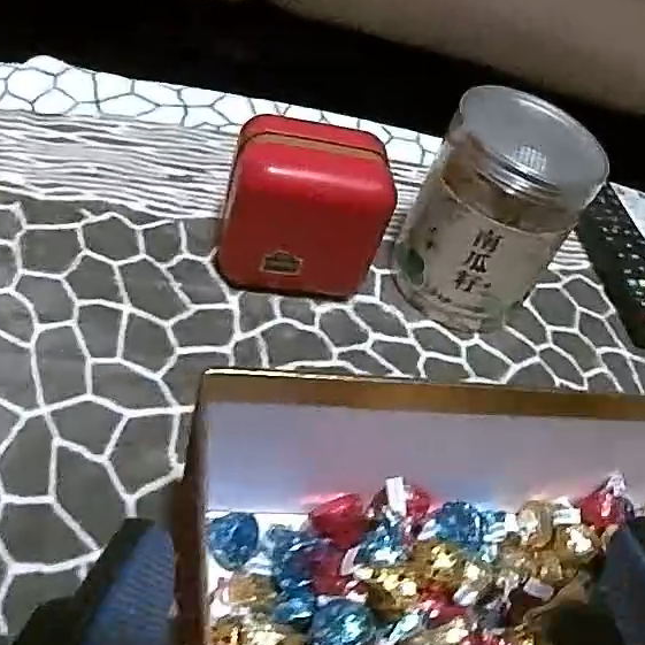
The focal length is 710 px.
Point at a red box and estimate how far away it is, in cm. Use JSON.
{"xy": [308, 209], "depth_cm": 31.0}
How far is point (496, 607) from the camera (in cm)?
25.0
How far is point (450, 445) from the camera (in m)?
0.249
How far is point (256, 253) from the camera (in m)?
0.325
